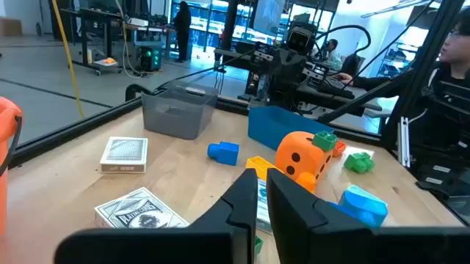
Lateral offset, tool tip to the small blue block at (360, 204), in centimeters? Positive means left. -17.8
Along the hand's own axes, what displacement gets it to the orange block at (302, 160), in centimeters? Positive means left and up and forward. (-10.2, -12.6, 27.3)
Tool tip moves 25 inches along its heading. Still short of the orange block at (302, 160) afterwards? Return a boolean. false
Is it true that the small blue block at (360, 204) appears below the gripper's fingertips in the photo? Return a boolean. true
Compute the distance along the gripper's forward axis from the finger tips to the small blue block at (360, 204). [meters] 0.208
